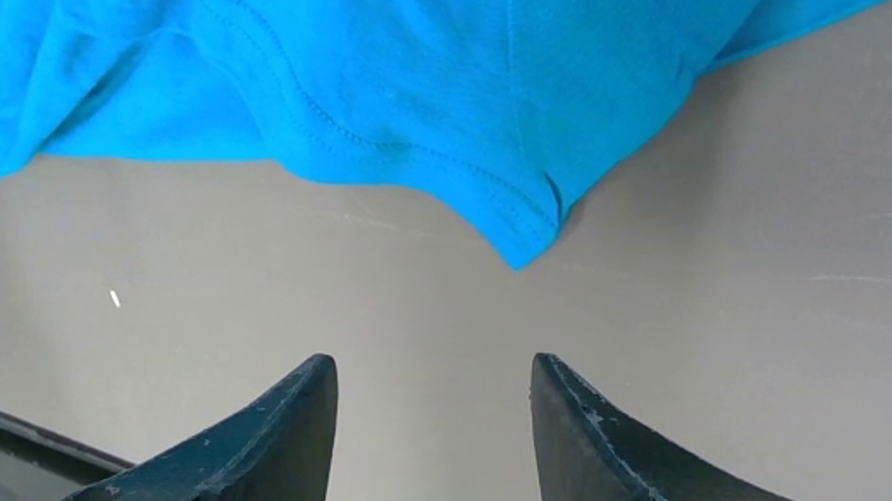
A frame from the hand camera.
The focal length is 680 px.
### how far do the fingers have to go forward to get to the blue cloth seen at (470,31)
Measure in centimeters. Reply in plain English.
About 5.0 cm, forward only.

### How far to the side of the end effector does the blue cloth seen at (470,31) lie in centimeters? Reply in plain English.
For the blue cloth seen at (470,31): 0.8 cm right.

